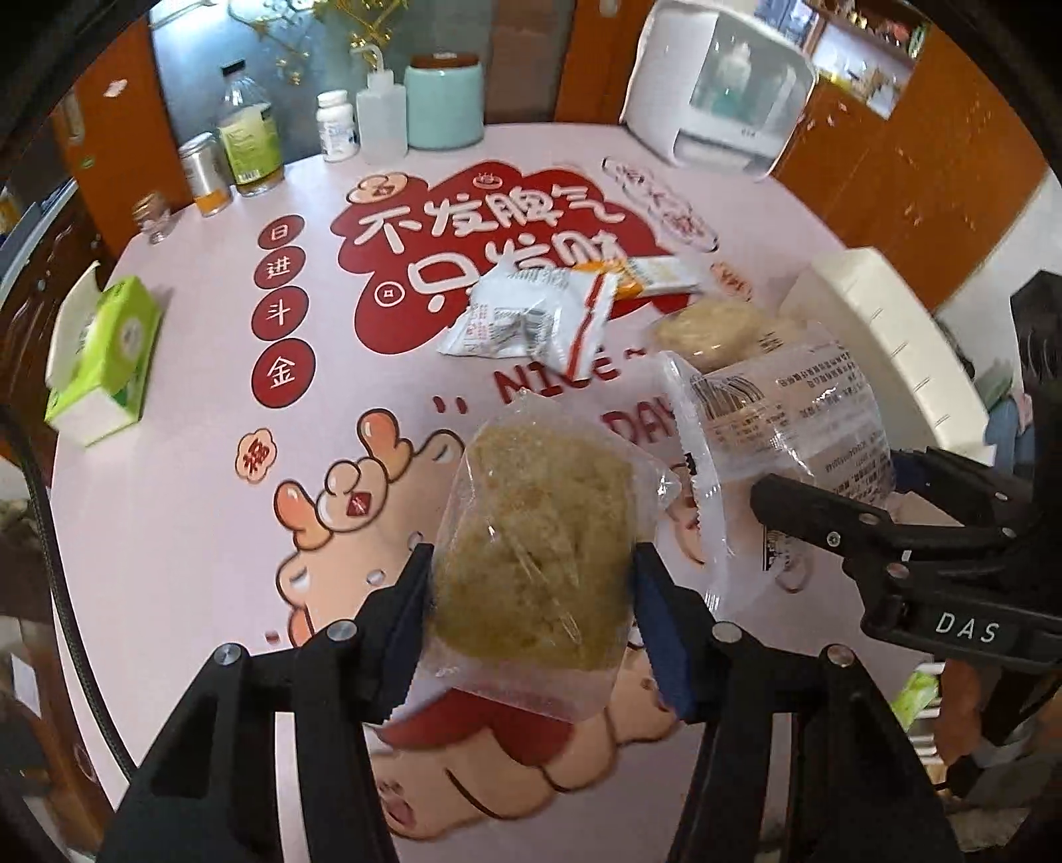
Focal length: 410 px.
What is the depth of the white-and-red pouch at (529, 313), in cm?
27.4
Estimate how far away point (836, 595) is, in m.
0.244
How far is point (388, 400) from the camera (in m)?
0.263
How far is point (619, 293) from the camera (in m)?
0.313
